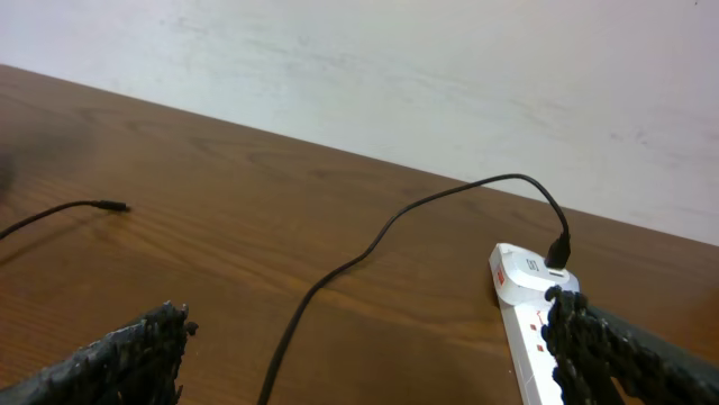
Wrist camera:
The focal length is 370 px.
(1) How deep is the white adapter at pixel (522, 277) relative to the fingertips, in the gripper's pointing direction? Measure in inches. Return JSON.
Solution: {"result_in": 7.8}
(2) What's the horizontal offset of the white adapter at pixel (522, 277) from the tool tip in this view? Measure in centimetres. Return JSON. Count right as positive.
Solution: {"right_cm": 14.9}
